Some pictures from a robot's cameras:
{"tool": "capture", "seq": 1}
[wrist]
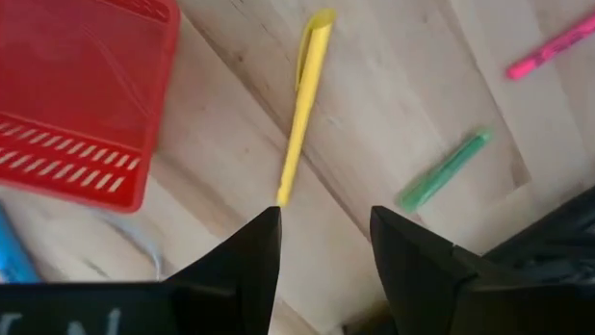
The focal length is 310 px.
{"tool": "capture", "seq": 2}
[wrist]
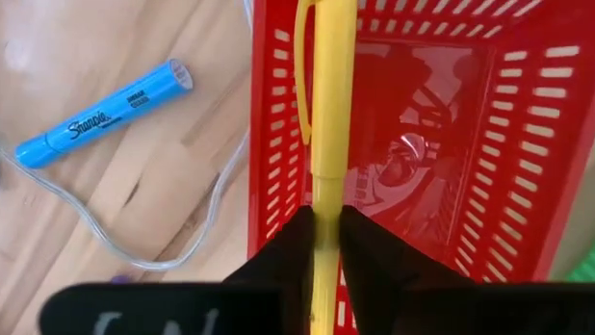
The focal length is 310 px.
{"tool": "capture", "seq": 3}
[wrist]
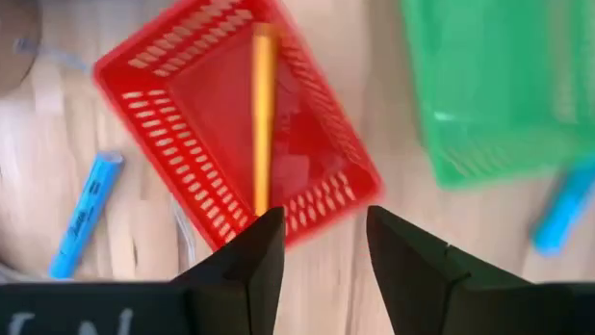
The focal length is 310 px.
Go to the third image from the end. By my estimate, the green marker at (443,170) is 24 centimeters from the camera.
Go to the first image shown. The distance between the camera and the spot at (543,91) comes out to 23 centimeters.
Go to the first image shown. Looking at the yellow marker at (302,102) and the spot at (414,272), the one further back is the yellow marker at (302,102).
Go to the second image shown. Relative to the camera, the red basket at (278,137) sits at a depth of 13 centimeters.
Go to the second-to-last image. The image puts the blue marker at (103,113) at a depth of 17 centimeters.
